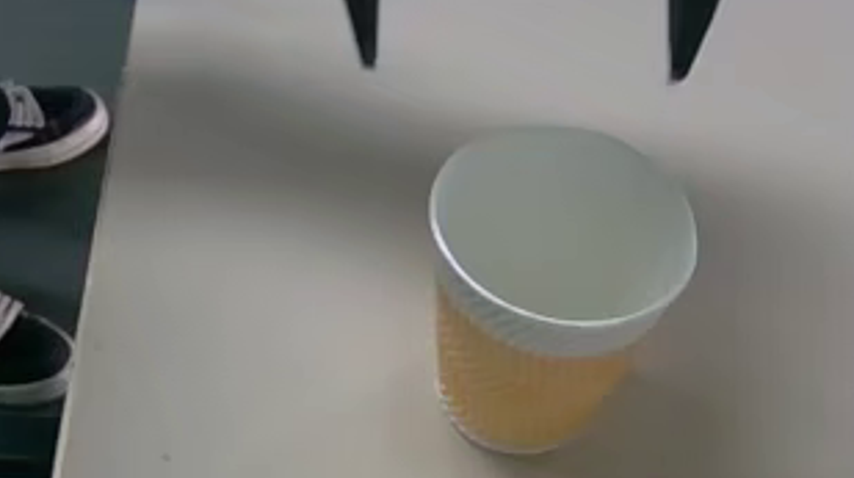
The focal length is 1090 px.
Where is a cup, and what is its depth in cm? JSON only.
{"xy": [565, 241], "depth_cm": 32.9}
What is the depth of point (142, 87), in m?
0.43
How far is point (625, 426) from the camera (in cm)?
36.7
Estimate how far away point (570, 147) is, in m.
0.31
